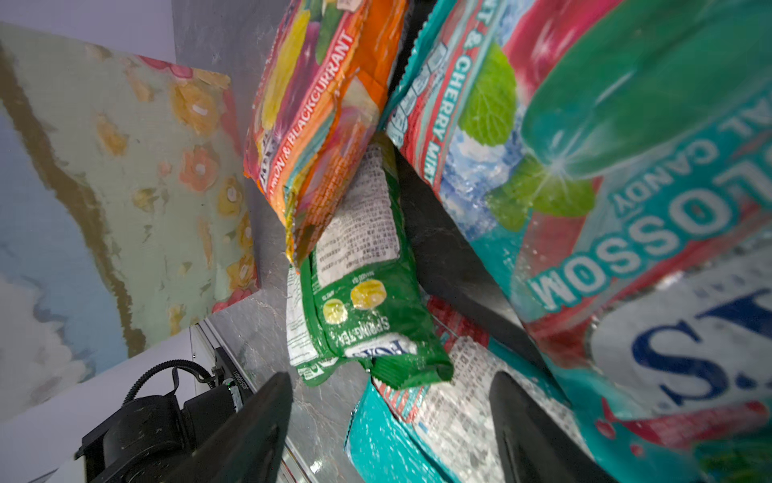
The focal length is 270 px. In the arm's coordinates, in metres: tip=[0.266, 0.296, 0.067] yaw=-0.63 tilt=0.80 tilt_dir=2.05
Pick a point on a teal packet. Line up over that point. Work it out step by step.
Teal packet: at (438, 417)
Going straight down, the gripper lands at: (419, 366)
Error right in the image ≈ 0.005 m
Error up in the image ≈ -0.025 m
Image right, in the arm's axes = (cos(yaw), sin(yaw)) = (cos(-0.63), sin(-0.63)) = (0.808, -0.589)
Image up, in the arm's axes = (-sin(yaw), cos(yaw)) = (0.589, 0.808)
Move = error right × image right + error up × image up = 0.005 × (0.808, -0.589) + (-0.025) × (0.589, 0.808) = (-0.011, -0.023) m
New position = tip + move = (0.266, 0.296) + (-0.011, -0.023) = (0.255, 0.273) m
Length of the move = √((-0.011)² + (-0.023)²) = 0.025 m
Lined up before the move (within 0.02 m)? 0.025 ≥ 0.02, so no
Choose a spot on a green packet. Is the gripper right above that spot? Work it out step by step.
Green packet: at (363, 293)
Going straight down, the gripper lands at: (419, 366)
Error right in the image ≈ -0.024 m
Error up in the image ≈ 0.025 m
Image right, in the arm's axes = (cos(yaw), sin(yaw)) = (cos(-0.63), sin(-0.63)) = (0.808, -0.589)
Image up, in the arm's axes = (-sin(yaw), cos(yaw)) = (0.589, 0.808)
Move = error right × image right + error up × image up = -0.024 × (0.808, -0.589) + 0.025 × (0.589, 0.808) = (-0.005, 0.034) m
New position = tip + move = (0.266, 0.296) + (-0.005, 0.034) = (0.261, 0.330) m
Length of the move = √((-0.005)² + 0.034²) = 0.034 m
Lined up (within 0.02 m)? 0.034 ≥ 0.02, so no
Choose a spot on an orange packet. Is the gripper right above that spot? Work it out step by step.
Orange packet: at (326, 125)
Going straight down, the gripper lands at: (419, 366)
Error right in the image ≈ -0.029 m
Error up in the image ≈ 0.087 m
Image right, in the arm's axes = (cos(yaw), sin(yaw)) = (cos(-0.63), sin(-0.63)) = (0.808, -0.589)
Image up, in the arm's axes = (-sin(yaw), cos(yaw)) = (0.589, 0.808)
Move = error right × image right + error up × image up = -0.029 × (0.808, -0.589) + 0.087 × (0.589, 0.808) = (0.028, 0.087) m
New position = tip + move = (0.266, 0.296) + (0.028, 0.087) = (0.294, 0.383) m
Length of the move = √(0.028² + 0.087²) = 0.091 m
Lined up (within 0.02 m)? 0.091 ≥ 0.02, so no
